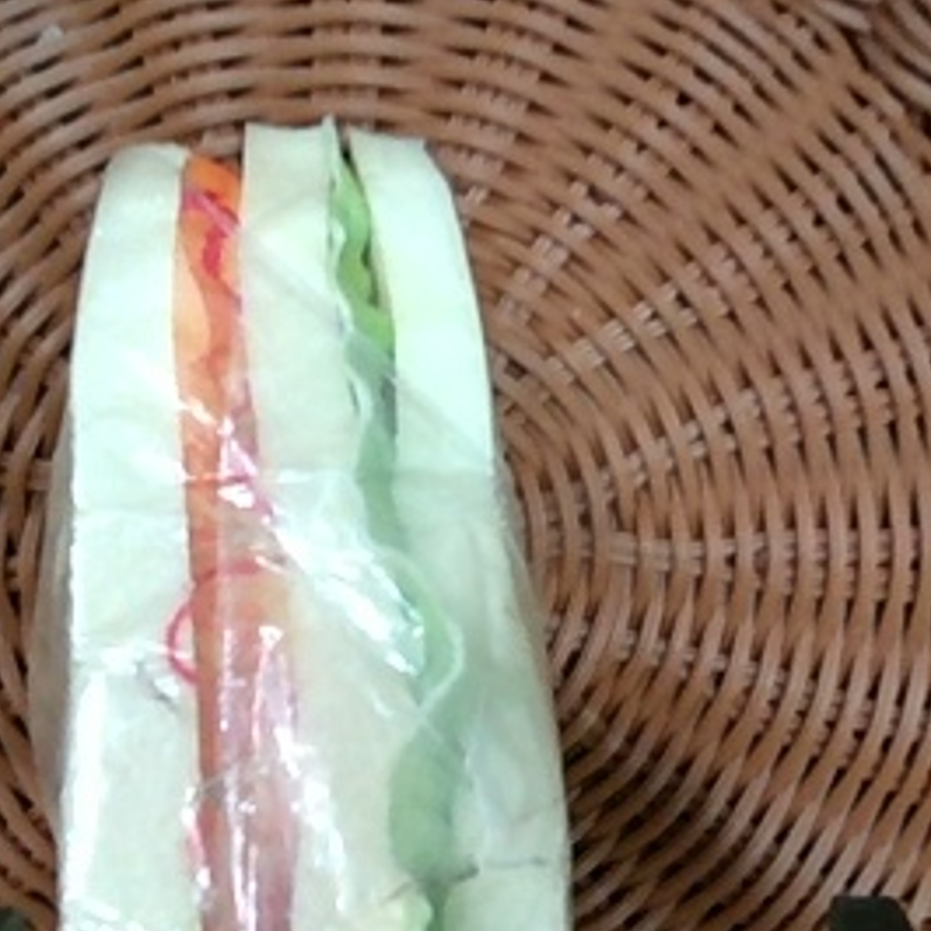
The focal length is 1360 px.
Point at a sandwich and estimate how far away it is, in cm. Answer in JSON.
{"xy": [309, 722], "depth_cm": 13.4}
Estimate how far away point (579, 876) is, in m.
0.216
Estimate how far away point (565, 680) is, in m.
0.214
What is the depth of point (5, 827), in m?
0.217
